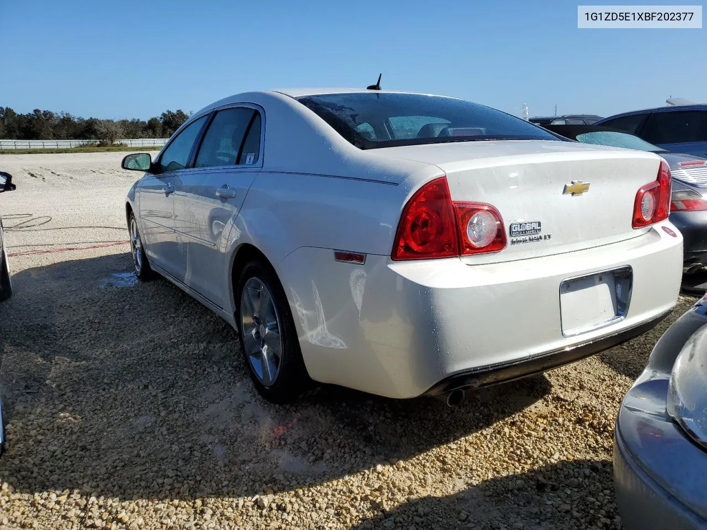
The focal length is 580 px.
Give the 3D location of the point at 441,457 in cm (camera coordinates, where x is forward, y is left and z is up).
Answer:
(254, -38, -84)

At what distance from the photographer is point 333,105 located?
299cm

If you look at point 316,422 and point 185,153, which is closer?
point 316,422

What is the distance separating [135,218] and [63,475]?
328 cm

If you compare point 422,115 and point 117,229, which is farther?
point 117,229

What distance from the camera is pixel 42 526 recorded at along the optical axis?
218cm

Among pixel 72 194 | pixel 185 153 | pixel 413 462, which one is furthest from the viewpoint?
pixel 72 194

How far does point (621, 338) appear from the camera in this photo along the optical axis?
2.48m

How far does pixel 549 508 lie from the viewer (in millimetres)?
2195

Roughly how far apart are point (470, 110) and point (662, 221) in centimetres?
120

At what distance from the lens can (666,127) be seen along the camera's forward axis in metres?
7.36

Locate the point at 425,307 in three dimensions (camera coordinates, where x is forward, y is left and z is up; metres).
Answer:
(2.02, -0.25, -0.15)

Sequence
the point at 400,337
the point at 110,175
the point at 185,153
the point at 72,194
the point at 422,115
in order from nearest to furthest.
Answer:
1. the point at 400,337
2. the point at 422,115
3. the point at 185,153
4. the point at 72,194
5. the point at 110,175

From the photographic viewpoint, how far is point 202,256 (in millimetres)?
3611

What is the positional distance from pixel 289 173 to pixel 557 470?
5.76 feet

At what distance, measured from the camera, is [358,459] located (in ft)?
8.34

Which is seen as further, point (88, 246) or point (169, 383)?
point (88, 246)

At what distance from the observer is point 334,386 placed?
10.4 feet

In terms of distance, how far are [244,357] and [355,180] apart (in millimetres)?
1405

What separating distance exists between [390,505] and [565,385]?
4.63 ft

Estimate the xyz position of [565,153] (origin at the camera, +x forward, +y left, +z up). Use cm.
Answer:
(239, -87, 46)

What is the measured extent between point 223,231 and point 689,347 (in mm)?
2301

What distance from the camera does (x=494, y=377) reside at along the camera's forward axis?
7.17ft
